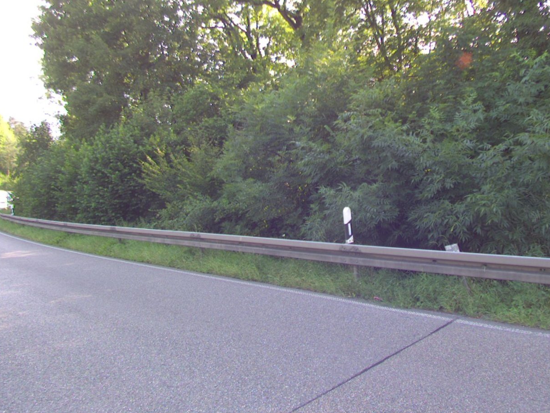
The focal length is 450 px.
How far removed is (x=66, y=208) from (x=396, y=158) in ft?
56.2

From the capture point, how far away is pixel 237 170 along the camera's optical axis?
11.5 metres

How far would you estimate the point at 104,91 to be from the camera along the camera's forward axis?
88.3 ft

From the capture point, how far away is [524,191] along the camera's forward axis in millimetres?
6925

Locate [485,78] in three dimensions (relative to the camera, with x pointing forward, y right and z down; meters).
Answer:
(8.73, 4.17, -2.47)

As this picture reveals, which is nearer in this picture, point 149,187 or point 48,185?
point 149,187

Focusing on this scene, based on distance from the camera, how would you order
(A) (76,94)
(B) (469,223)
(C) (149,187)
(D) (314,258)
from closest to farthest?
(B) (469,223)
(D) (314,258)
(C) (149,187)
(A) (76,94)

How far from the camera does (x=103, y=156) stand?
17.5 metres

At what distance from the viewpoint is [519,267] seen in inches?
214

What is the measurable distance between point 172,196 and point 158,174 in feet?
2.83

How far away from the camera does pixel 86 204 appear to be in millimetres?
17832

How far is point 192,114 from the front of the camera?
21.4 meters

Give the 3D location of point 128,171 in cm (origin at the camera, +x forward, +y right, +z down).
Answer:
(1720, -552, -129)

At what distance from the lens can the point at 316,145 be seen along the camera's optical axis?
900 centimetres

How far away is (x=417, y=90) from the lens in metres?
10.0

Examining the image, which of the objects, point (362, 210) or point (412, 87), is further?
point (412, 87)

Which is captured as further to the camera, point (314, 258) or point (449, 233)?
point (314, 258)

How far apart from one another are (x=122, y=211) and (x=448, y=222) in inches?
543

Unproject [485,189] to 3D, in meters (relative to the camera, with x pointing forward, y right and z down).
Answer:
(7.42, 3.51, -0.28)

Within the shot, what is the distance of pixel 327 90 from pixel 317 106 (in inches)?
16.7

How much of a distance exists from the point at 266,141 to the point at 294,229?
2616mm

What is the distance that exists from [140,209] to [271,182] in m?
8.98

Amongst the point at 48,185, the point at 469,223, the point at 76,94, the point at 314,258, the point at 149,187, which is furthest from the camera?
the point at 76,94
